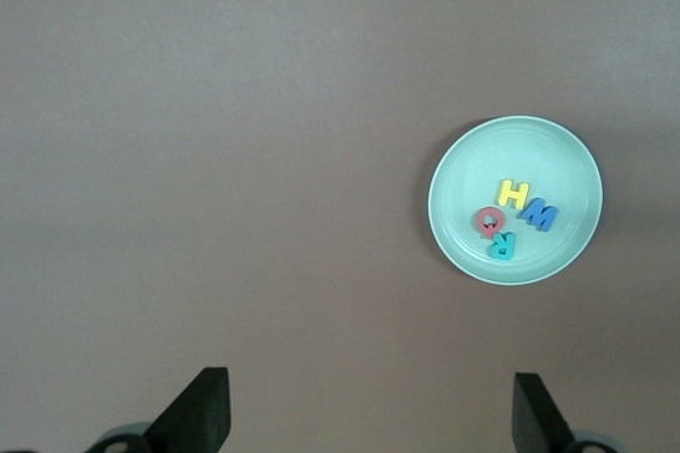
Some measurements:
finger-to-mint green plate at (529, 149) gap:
17.6in
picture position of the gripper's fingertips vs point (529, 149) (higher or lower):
lower
